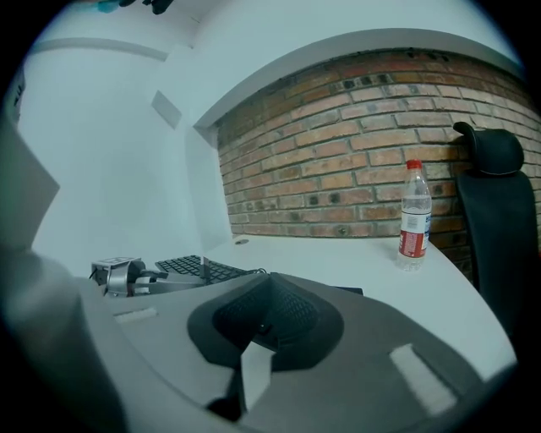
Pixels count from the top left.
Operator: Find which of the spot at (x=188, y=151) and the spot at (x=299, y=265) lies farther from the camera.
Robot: the spot at (x=188, y=151)
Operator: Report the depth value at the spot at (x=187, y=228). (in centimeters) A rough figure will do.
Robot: 68 centimeters
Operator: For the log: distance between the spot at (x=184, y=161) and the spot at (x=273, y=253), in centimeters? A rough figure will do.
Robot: 68 centimeters
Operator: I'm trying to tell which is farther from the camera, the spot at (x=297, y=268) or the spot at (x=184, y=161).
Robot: the spot at (x=184, y=161)
